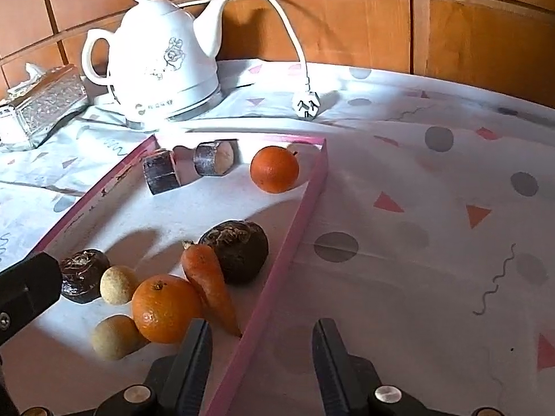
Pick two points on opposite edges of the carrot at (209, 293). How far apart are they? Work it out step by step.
Real size ≈ 4.8 cm
Endpoints: (192, 243), (221, 324)
Size in pixels = √((221 − 192)² + (324 − 243)²) = 86 px
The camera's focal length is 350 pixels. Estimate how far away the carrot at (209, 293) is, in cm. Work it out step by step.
Distance from the camera = focal length × real size / size in pixels = 350 × 4.8 / 86 = 19.5 cm
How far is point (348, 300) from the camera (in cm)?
20.0
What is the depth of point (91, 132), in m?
0.454
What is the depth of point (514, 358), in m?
0.154
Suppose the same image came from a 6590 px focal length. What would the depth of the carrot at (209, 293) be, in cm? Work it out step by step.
Distance from the camera = focal length × real size / size in pixels = 6590 × 4.8 / 86 = 367.8 cm
